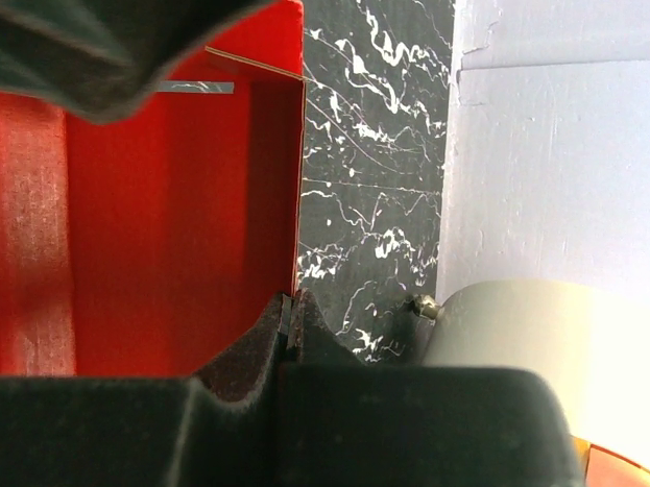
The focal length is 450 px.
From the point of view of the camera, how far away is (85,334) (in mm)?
154

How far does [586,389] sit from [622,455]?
4.9cm

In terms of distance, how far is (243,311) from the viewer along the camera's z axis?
151 mm

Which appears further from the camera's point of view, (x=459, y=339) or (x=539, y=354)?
(x=459, y=339)

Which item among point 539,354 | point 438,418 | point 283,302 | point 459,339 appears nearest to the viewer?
point 438,418

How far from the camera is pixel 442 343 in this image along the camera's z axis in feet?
1.446

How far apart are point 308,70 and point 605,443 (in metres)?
0.317

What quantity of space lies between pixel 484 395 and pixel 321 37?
29.7cm

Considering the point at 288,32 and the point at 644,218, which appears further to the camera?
the point at 644,218

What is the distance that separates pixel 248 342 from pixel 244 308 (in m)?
0.056

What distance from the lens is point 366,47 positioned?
13.69 inches

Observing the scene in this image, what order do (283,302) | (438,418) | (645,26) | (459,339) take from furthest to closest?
1. (645,26)
2. (459,339)
3. (283,302)
4. (438,418)

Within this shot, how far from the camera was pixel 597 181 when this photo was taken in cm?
50.5

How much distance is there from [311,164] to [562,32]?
0.399 metres

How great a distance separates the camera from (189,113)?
14.3 cm

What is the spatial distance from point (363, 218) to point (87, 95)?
11.14 inches

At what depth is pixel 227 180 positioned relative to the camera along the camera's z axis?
5.76 inches

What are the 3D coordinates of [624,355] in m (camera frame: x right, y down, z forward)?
(0.242, 0.090, 0.367)

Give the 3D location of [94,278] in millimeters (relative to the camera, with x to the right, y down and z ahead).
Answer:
(-79, 12, 152)

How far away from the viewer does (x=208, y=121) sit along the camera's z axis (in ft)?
0.471

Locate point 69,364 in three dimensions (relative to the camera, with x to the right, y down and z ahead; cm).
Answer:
(-8.9, 4.2, 15.4)

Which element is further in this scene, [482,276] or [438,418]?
[482,276]

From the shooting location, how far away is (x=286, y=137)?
14.1 cm
